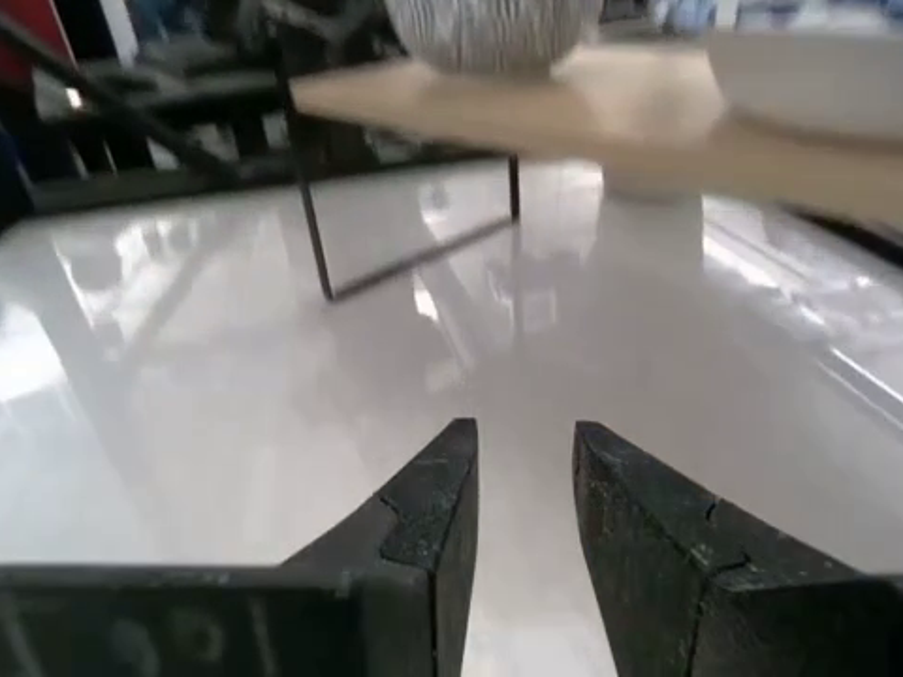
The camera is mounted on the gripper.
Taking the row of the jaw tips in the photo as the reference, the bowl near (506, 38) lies above it.
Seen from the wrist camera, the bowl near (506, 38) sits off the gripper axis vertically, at 9.2 cm up.
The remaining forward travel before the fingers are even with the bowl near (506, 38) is 25.1 cm.
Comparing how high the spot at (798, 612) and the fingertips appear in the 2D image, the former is lower.
